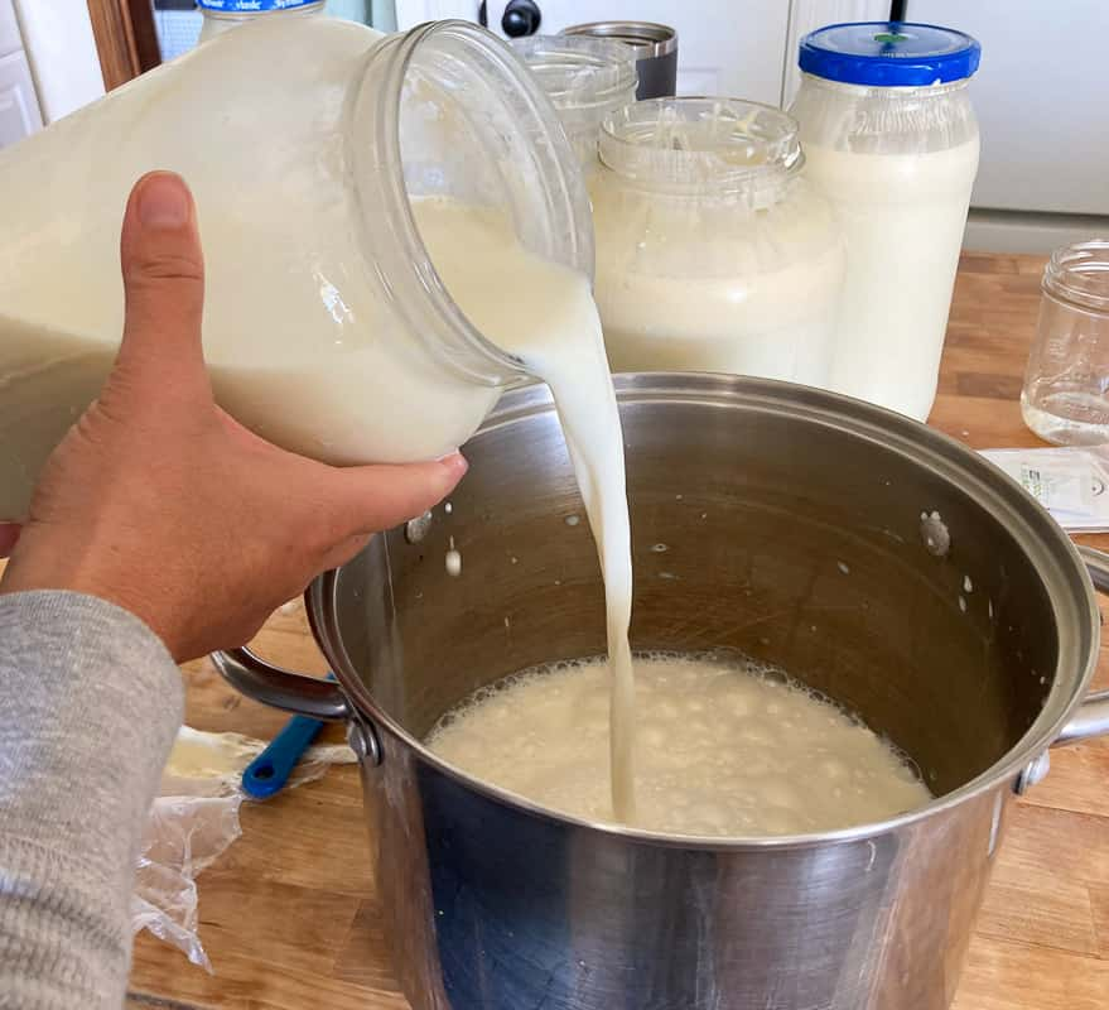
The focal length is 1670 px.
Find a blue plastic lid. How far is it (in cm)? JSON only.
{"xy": [888, 53], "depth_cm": 91.8}
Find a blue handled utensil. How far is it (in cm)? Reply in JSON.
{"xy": [280, 756], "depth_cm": 82.8}
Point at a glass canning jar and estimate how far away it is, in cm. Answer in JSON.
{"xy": [712, 243], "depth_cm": 86.3}
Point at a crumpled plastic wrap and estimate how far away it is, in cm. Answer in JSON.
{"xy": [199, 827], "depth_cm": 80.5}
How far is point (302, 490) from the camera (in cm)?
64.4
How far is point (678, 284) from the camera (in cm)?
86.0
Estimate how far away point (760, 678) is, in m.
0.943
